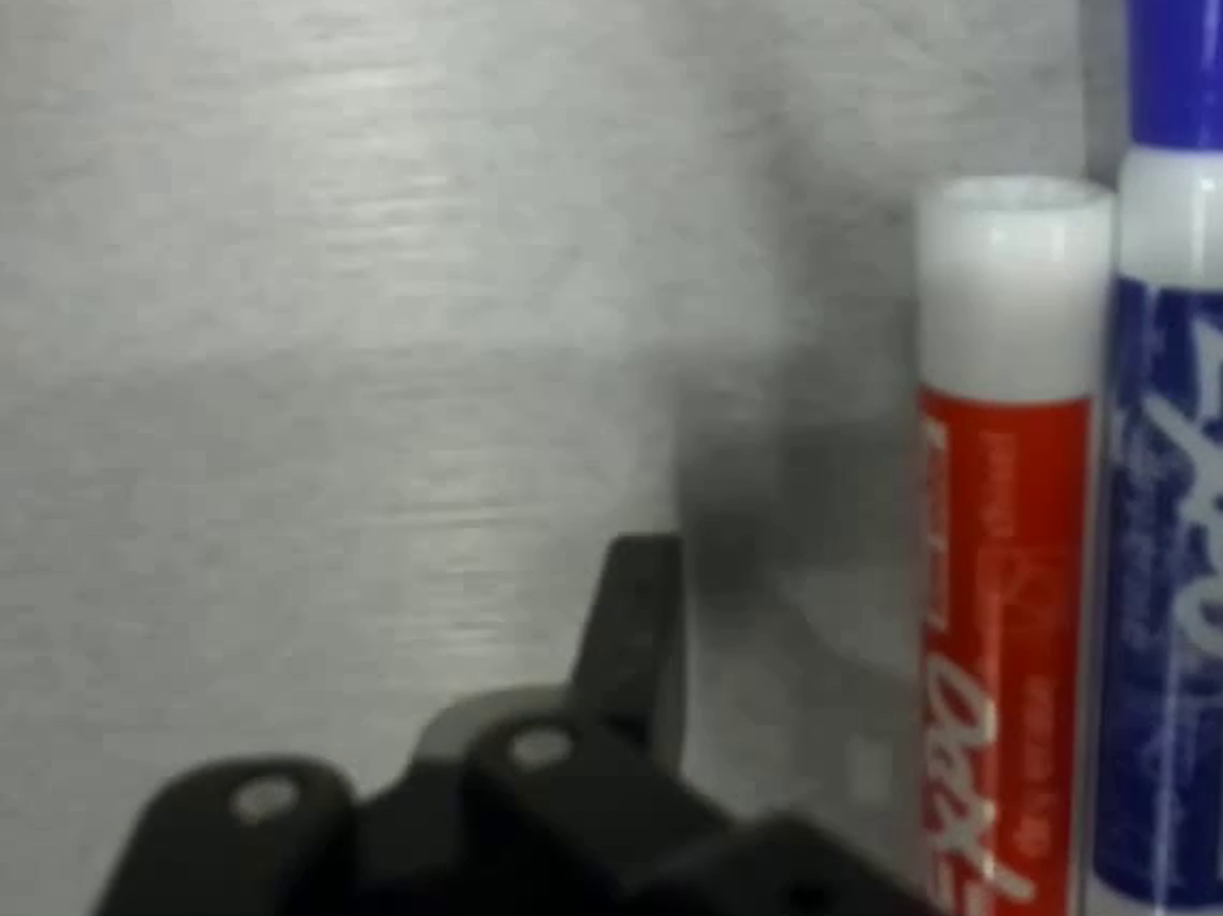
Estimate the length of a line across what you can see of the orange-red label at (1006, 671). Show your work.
True span: about 1.5 cm
Edge pixels: (923, 671), (1078, 672)
Apparent span = sqrt((1078 - 923)^2 + (672 - 671)^2) = 155 px
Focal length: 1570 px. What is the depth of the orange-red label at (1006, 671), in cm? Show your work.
Depth = focal length * true span / apparent span = 1570 * 1.5 / 155 = 15.2 cm
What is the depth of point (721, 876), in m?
0.093
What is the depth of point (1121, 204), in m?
0.144
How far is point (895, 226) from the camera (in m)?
0.157
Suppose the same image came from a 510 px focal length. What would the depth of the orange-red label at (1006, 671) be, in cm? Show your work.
Depth = focal length * true span / apparent span = 510 * 1.5 / 155 = 4.9 cm
